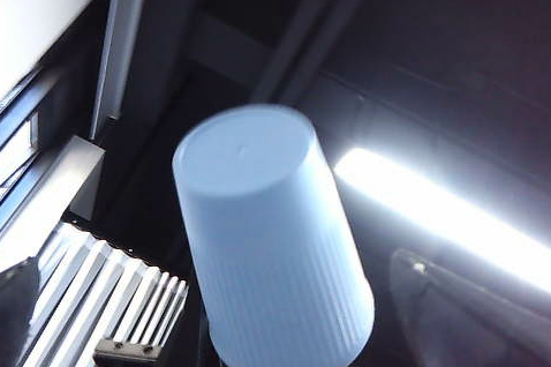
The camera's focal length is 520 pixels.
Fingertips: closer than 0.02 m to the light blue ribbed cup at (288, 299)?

no

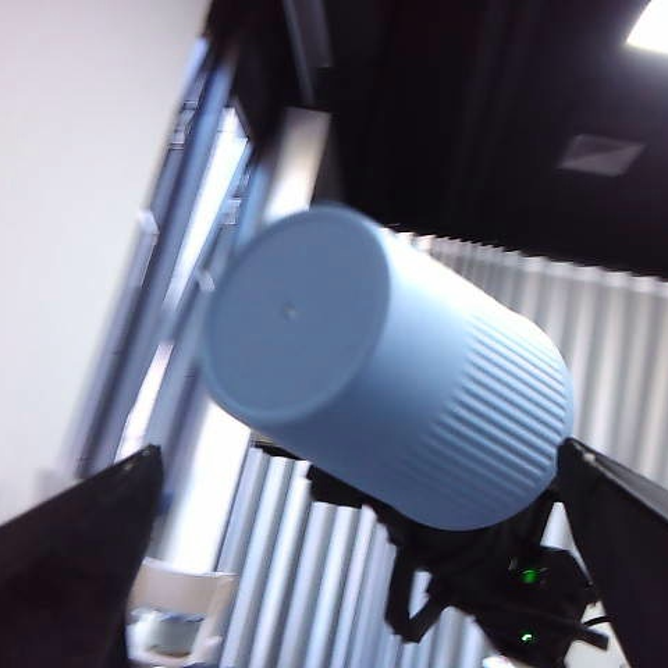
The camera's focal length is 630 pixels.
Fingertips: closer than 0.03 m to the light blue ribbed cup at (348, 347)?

no

